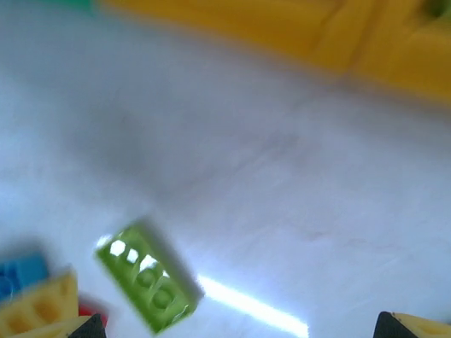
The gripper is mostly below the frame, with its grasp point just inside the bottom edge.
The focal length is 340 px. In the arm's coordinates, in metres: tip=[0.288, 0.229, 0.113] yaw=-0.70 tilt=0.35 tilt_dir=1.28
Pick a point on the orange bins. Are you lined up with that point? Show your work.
Orange bins: at (307, 34)
Spot straight below the gripper: (264, 242)
Gap right in the picture ≈ 0.020 m
Gap up in the picture ≈ 0.098 m
Picture right, in the arm's axes = (cos(yaw), sin(yaw)) = (cos(-0.70), sin(-0.70)) = (0.765, -0.644)
Picture up, in the arm's axes = (-sin(yaw), cos(yaw)) = (0.644, 0.765)
Move = gap right · picture right + gap up · picture up = 0.020 · (0.765, -0.644) + 0.098 · (0.644, 0.765) = (0.078, 0.062) m
Target = tip + move = (0.288, 0.229) + (0.078, 0.062) = (0.366, 0.291) m
Length of the move = √(0.078² + 0.062²) = 0.100 m
Lined up (within 0.02 m)? 0.100 ≥ 0.02, so no
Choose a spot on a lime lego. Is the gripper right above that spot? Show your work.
Lime lego: at (146, 277)
Spot straight below the gripper: (264, 242)
Gap right in the picture ≈ -0.070 m
Gap up in the picture ≈ -0.021 m
Picture right, in the arm's axes = (cos(yaw), sin(yaw)) = (cos(-0.70), sin(-0.70)) = (0.765, -0.644)
Picture up, in the arm's axes = (-sin(yaw), cos(yaw)) = (0.644, 0.765)
Move = gap right · picture right + gap up · picture up = -0.070 · (0.765, -0.644) + (-0.021) · (0.644, 0.765) = (-0.067, 0.029) m
Target = tip + move = (0.288, 0.229) + (-0.067, 0.029) = (0.221, 0.258) m
Length of the move = √((-0.067)² + 0.029²) = 0.073 m
Lined up (within 0.02 m)? 0.073 ≥ 0.02, so no
